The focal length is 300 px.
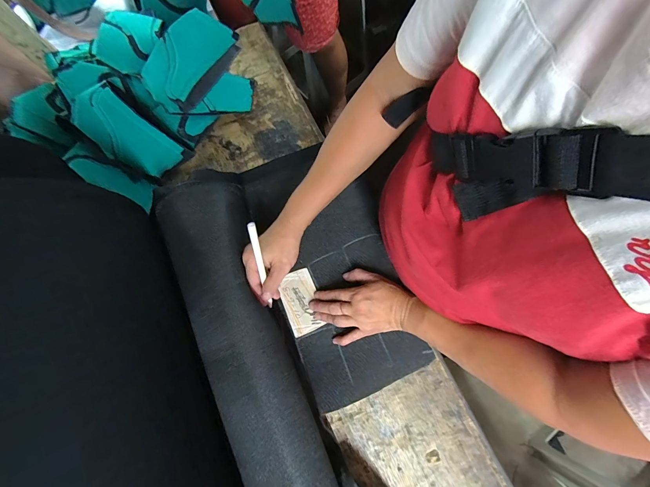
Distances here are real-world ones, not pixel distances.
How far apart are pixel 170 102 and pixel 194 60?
0.247 ft

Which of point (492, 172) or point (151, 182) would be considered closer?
point (492, 172)

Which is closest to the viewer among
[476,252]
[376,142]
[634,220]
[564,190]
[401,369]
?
[634,220]

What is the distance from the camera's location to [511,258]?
217 mm

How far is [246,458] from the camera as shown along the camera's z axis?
331mm

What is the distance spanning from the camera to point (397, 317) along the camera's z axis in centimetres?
41.6

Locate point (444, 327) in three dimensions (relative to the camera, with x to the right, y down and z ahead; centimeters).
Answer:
(14.7, 10.4, 36.6)

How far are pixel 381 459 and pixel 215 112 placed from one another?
0.603 meters

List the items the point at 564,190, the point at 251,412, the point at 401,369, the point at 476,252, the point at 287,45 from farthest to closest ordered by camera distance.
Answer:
the point at 287,45 > the point at 401,369 > the point at 251,412 > the point at 476,252 > the point at 564,190

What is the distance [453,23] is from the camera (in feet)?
0.744

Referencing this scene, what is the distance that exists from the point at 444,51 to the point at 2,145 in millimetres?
503

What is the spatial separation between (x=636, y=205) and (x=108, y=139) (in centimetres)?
59.9

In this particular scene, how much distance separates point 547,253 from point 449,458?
36.3 cm

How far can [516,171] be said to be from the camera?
0.666ft

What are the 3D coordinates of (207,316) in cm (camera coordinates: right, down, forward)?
(-14.1, 8.8, 35.8)

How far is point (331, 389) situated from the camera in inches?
16.50

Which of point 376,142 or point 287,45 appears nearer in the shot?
point 376,142

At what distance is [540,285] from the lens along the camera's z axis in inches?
7.85

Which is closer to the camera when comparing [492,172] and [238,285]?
[492,172]

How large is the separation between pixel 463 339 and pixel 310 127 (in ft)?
1.358

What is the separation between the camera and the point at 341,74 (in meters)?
1.096

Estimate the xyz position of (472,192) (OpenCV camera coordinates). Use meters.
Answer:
(0.120, -0.042, 0.242)

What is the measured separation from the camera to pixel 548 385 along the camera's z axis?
10.77 inches
